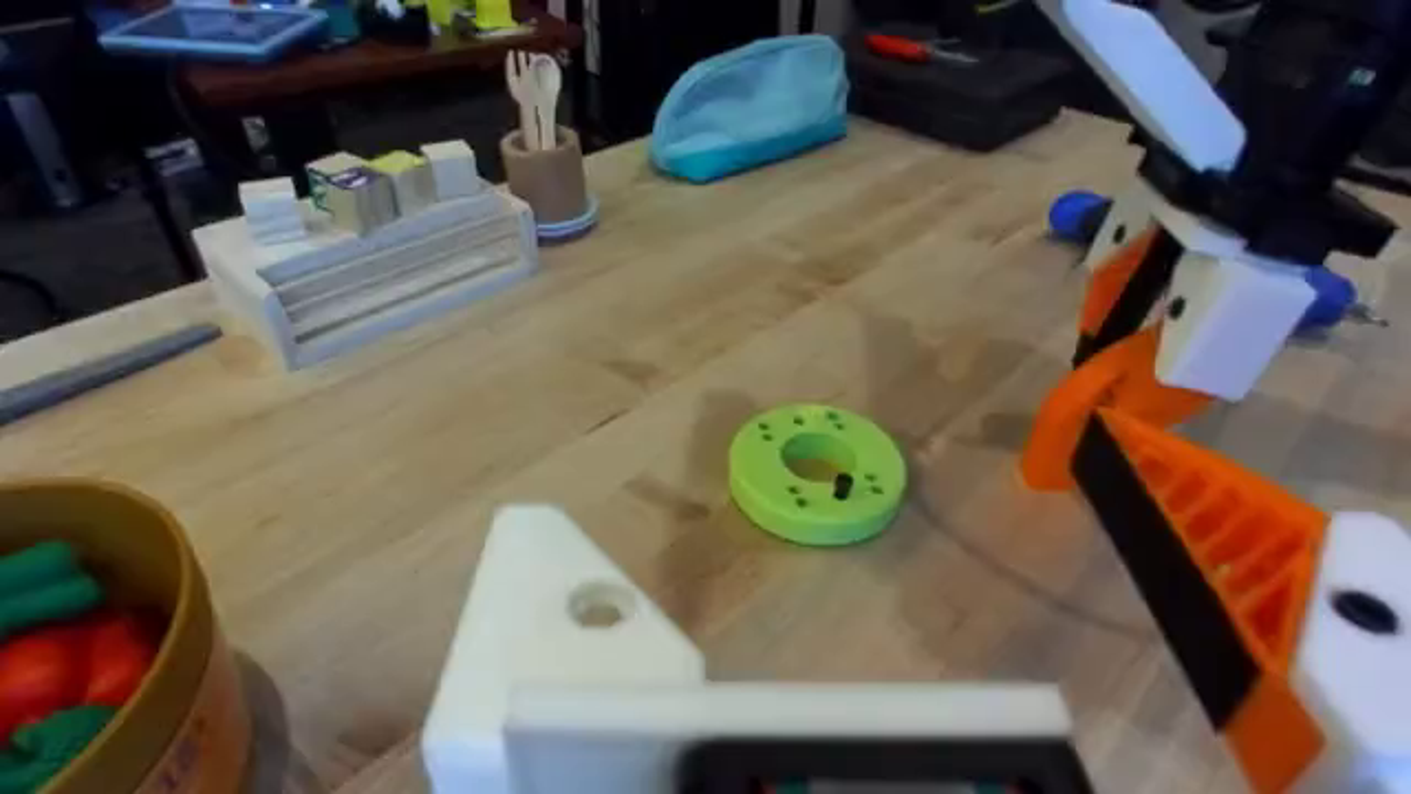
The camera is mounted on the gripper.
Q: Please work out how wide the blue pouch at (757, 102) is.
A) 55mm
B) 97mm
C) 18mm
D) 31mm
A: B) 97mm
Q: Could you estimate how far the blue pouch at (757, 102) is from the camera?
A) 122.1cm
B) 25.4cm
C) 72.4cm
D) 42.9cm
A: C) 72.4cm
